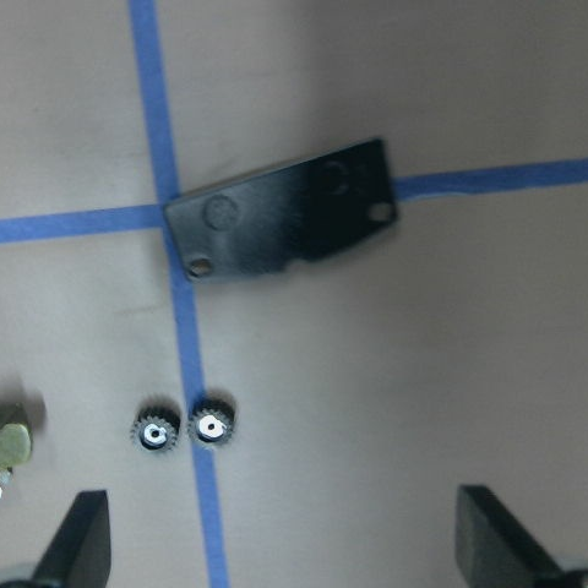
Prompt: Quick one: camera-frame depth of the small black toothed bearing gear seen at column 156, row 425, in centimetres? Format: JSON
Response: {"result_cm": 25.8}

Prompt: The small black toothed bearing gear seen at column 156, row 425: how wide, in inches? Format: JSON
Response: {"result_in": 0.8}

